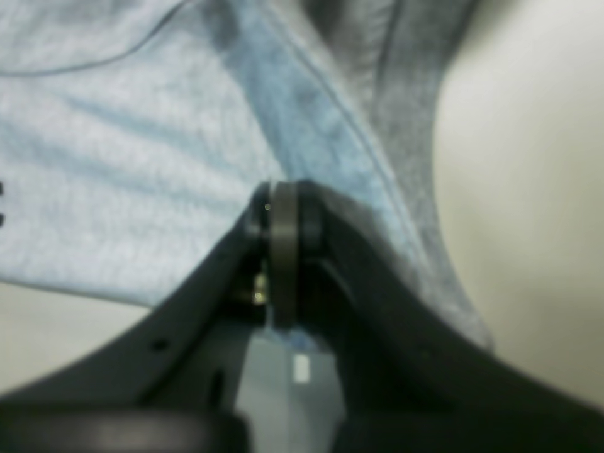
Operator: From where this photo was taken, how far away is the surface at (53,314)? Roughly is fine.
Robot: 15 centimeters
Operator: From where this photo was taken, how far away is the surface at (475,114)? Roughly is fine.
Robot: 11 centimeters
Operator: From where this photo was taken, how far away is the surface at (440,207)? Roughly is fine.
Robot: 11 centimeters
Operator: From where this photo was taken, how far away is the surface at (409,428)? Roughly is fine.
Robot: 4 centimeters
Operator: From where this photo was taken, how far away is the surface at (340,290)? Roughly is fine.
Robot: 8 centimeters
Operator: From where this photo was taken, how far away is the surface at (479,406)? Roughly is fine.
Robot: 5 centimeters
